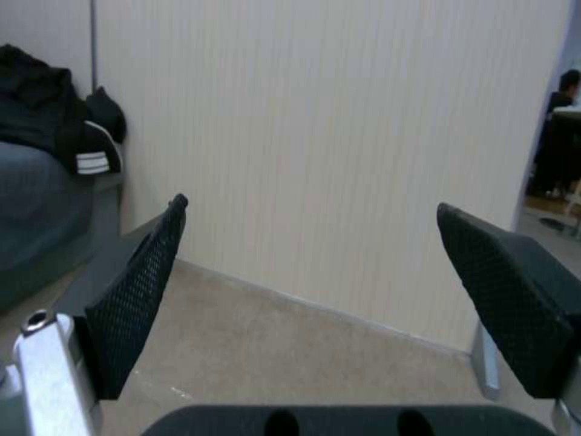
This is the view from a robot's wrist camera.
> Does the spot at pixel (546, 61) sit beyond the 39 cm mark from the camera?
yes
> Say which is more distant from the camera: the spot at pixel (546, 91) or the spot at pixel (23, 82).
The spot at pixel (23, 82) sits farther back.
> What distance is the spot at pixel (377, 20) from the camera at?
I'd say 77.8 cm.
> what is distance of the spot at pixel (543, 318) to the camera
Looks like 7.1 cm.
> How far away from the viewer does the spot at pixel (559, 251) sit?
Around 192.3 cm.
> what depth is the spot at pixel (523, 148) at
Looks like 75.6 cm.
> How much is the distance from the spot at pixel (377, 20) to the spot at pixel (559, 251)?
The distance is about 198.2 cm.
